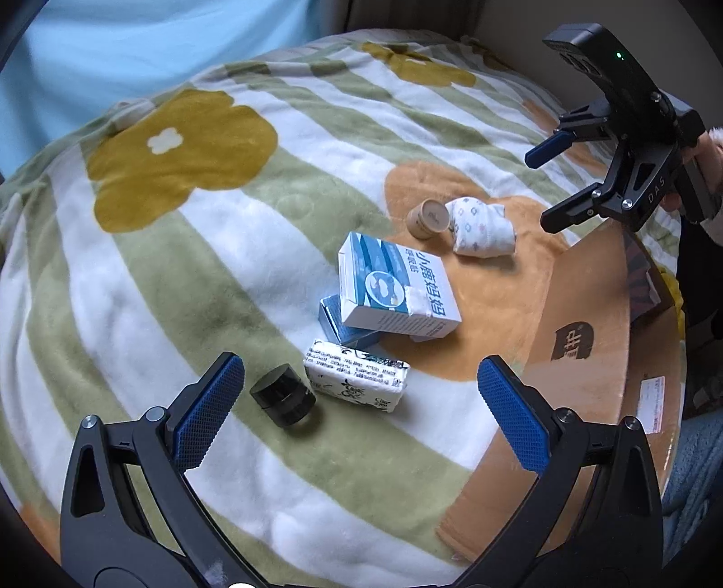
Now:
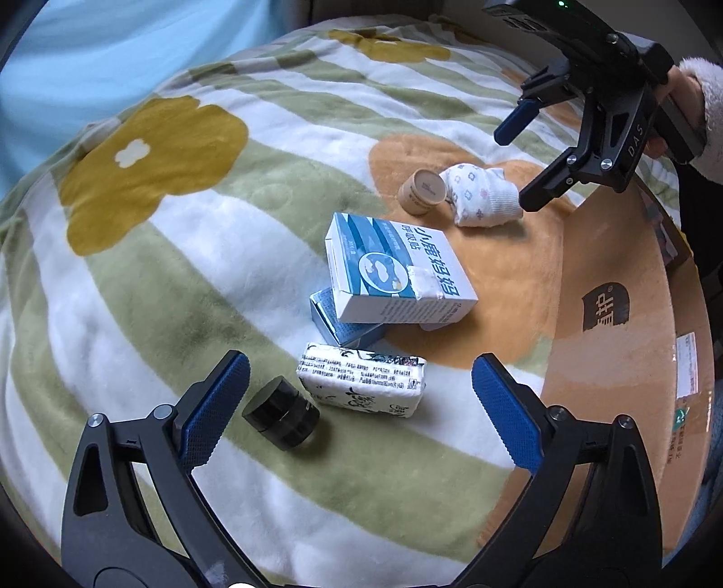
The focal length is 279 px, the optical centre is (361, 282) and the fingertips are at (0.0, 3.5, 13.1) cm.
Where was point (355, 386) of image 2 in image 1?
[350, 378]
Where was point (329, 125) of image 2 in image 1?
[353, 144]
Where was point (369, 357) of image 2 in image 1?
[364, 357]
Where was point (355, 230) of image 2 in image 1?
[365, 250]
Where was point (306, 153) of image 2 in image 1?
[329, 168]
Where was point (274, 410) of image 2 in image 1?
[281, 389]
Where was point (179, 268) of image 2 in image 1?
[206, 259]
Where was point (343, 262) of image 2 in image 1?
[352, 276]
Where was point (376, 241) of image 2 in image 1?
[382, 261]
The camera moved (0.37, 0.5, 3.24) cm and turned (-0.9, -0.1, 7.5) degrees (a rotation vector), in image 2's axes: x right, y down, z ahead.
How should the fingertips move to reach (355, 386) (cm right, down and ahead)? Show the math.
Same point in image 1: (350, 378)
Lens distortion: small
Without the rotation = (350, 378) rotated by (0.9, 0.1, -7.5) degrees = (363, 374)
Parallax in y = 374 - 386 = -12 px
Pixels from centre = 374 - 282 = 92 px
Depth = (focal length * move down - pixels from centre * move ahead) / parallax = (279 * 0.5 - 92 * 3.24) / (-12) = (139.5 - 298.08) / (-12) = -158.58 / (-12) = 13.2 cm
Right of the camera ~ -0.3 cm
Down from the camera ~ 5.1 cm
From the fingertips = (right, down, depth) - fingertips = (-0.3, 5.1, 13.2) - (0.0, 3.5, 13.1) = (-0.3, 1.6, 0.1) cm
Would the fingertips close on that exact spot? maybe
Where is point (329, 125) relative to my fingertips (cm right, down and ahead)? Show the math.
Same point in image 1: (353, 144)
Lens distortion: too large to triangulate
Depth by eye ~ 28.4 cm
Right of the camera ~ -3.7 cm
Down from the camera ~ -18.0 cm
From the fingertips = (right, down, depth) - fingertips = (-3.7, -18.0, 28.4) - (0.0, 3.5, 13.1) = (-3.7, -21.5, 15.3) cm
Would the fingertips close on that exact spot? no
